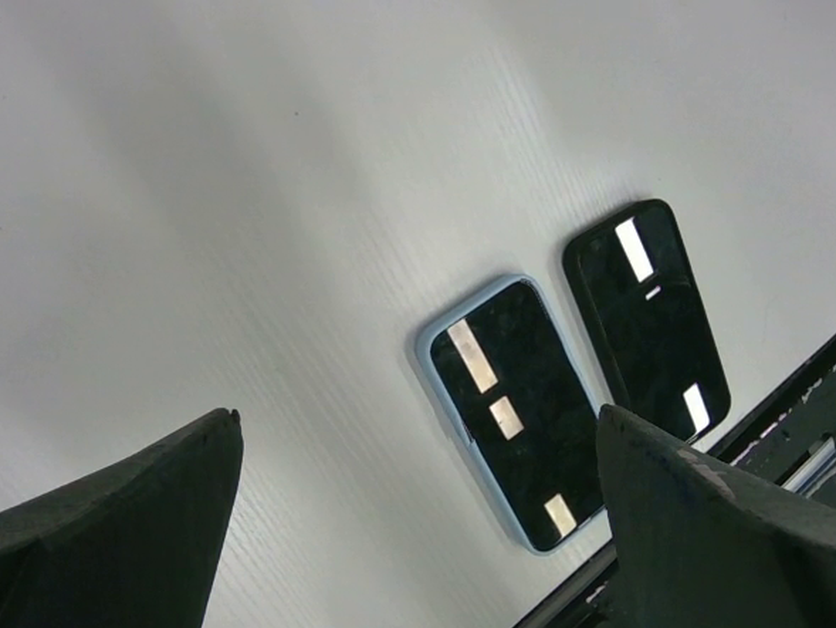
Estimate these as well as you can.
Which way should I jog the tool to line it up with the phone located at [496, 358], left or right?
I'd say right.

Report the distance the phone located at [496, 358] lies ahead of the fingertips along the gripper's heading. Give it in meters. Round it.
0.11 m more.

